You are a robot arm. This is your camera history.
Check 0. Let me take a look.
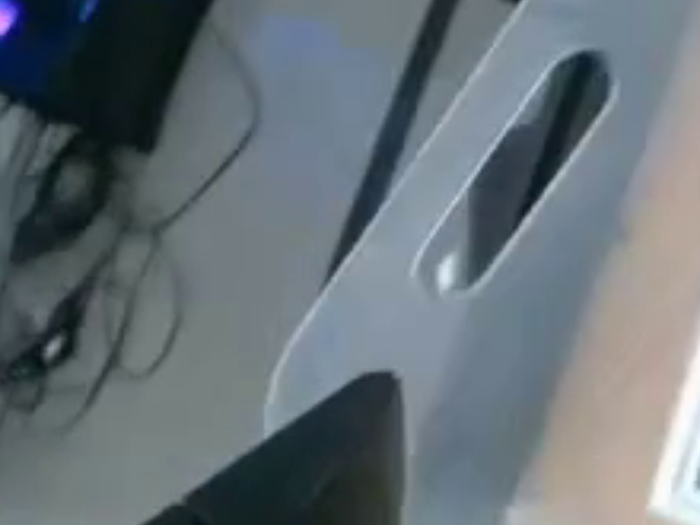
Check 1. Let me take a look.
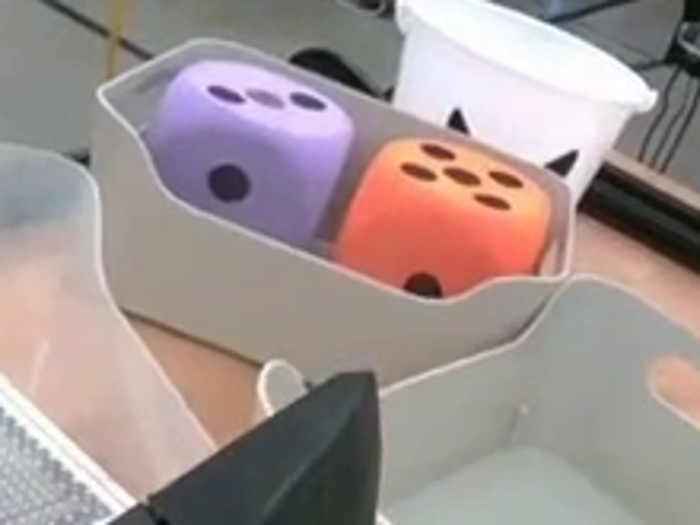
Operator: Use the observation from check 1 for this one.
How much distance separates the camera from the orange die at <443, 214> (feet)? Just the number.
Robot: 1.4
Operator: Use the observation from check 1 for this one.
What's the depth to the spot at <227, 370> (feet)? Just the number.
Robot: 1.4
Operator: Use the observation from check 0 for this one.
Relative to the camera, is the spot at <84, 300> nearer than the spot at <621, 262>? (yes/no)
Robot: No
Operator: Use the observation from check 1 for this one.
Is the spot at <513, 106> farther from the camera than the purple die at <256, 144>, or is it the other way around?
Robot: spot at <513, 106>
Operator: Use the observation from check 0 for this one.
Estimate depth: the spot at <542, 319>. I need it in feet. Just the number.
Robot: 0.7
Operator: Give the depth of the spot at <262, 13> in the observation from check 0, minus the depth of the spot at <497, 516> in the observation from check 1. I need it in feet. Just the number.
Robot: 5.7
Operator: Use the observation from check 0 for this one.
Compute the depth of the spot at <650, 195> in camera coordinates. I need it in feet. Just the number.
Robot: 0.8
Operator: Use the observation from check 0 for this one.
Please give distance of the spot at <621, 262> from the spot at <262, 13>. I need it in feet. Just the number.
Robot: 6.4
